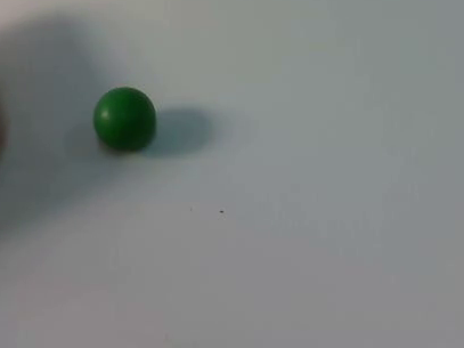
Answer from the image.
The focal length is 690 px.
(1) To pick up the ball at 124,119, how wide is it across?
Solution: I'd put it at 43 mm.
